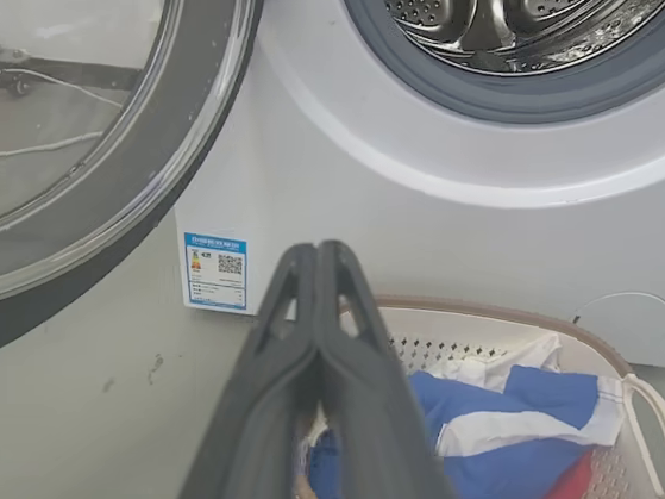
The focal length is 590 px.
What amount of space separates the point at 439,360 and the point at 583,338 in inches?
5.57

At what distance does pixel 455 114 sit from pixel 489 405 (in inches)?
10.36

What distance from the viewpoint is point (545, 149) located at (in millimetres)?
534

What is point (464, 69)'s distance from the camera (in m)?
0.51

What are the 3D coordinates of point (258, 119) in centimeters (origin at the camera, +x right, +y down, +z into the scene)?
(-6.8, -11.8, 52.4)

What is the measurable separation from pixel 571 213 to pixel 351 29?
0.27m

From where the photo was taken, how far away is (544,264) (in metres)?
0.60

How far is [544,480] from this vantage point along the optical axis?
1.620 ft

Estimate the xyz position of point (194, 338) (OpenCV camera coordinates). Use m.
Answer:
(-0.166, 0.106, 0.704)

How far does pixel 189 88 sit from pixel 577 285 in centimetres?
45.8

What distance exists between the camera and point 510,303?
2.103ft

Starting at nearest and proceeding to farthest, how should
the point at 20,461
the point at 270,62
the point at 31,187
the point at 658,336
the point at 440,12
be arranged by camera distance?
the point at 31,187
the point at 270,62
the point at 20,461
the point at 658,336
the point at 440,12

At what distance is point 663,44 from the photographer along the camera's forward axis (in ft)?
1.53

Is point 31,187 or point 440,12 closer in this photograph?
point 31,187

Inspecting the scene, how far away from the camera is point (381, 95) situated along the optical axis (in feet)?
1.70

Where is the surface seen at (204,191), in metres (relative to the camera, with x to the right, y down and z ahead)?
(-0.129, -0.058, 0.582)

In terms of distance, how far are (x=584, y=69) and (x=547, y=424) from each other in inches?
12.24

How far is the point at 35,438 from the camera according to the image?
0.59m

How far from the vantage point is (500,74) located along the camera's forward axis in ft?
1.67

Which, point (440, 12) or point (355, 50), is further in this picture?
point (440, 12)

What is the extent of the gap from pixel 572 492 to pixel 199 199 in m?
0.45

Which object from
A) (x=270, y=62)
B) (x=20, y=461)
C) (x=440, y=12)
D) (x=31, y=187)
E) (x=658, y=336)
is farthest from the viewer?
(x=440, y=12)

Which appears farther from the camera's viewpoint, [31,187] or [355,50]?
[355,50]
